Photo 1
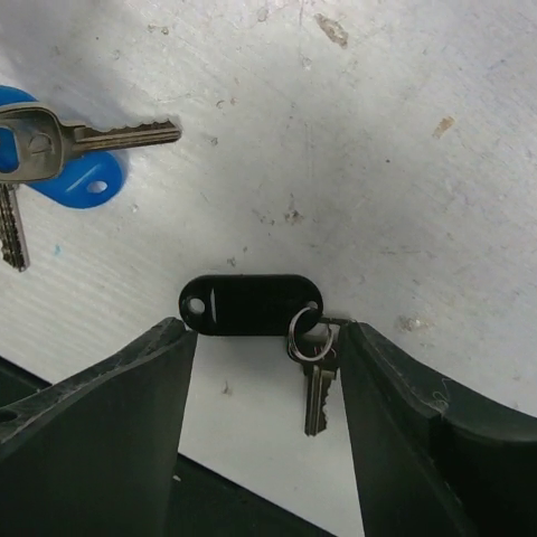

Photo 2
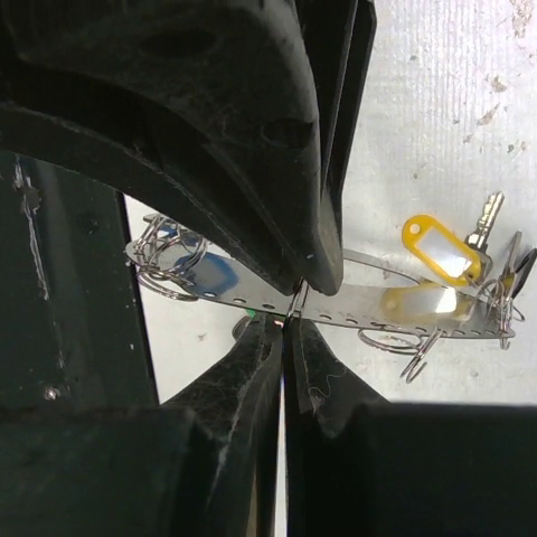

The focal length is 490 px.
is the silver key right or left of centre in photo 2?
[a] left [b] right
b
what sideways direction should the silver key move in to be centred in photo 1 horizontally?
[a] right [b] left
a
